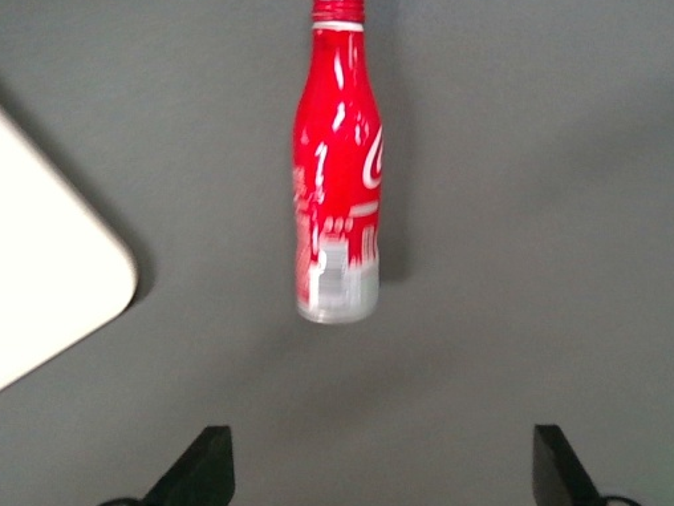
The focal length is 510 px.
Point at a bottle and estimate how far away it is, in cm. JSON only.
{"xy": [337, 120], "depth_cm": 26.9}
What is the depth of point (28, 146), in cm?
30.7
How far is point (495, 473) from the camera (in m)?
0.423
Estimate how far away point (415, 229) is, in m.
0.341
